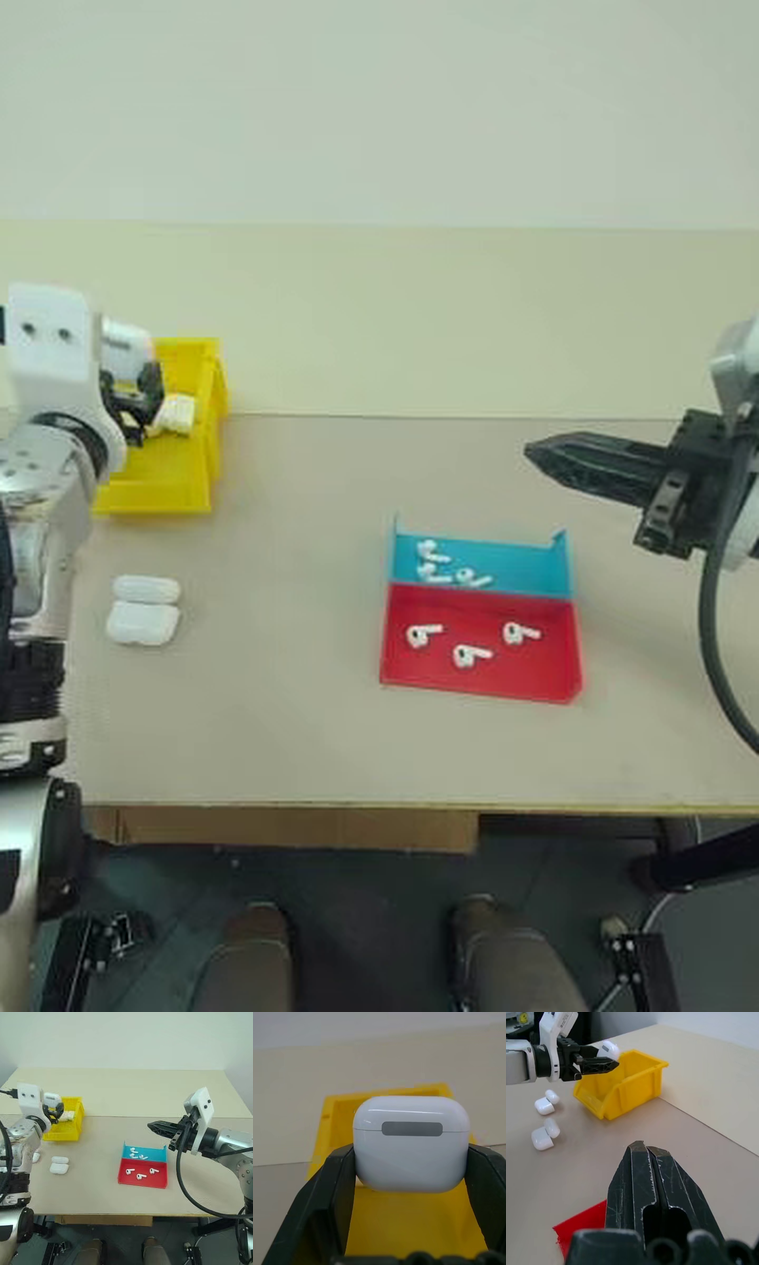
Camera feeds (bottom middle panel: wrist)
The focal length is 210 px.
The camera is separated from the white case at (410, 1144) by 84 mm.
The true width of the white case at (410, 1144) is 48 mm.
